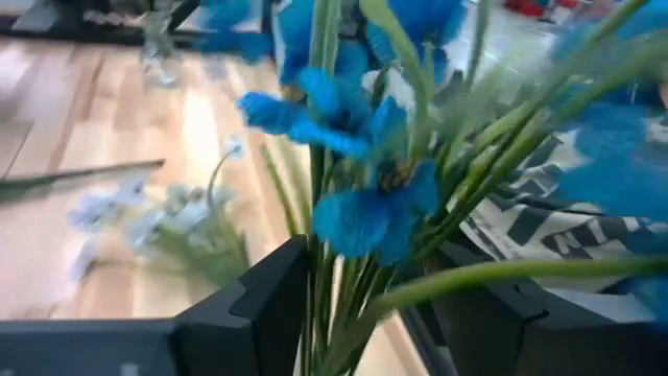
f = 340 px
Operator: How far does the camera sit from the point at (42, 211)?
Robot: 34.2 centimeters
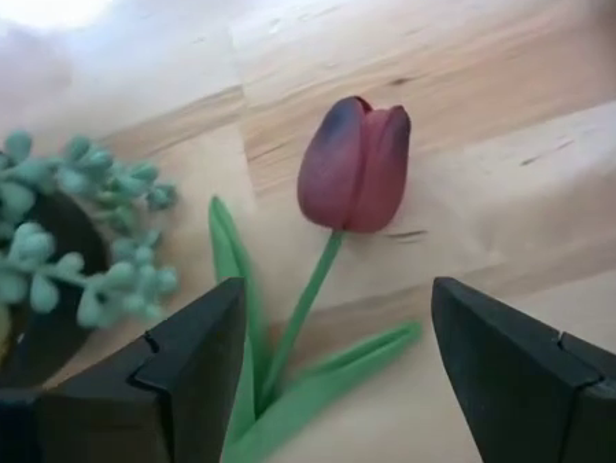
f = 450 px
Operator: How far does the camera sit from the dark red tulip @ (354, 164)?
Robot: 14.4 centimeters
